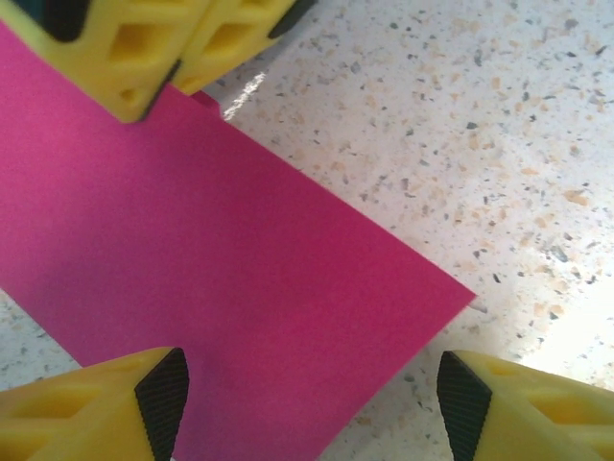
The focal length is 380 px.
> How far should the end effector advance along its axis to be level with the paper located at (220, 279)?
2.0cm
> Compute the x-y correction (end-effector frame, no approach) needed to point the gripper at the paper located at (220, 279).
left: 2.6cm, up: 1.2cm
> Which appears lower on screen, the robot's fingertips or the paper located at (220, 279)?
the robot's fingertips
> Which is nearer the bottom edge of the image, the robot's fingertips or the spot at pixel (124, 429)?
the spot at pixel (124, 429)
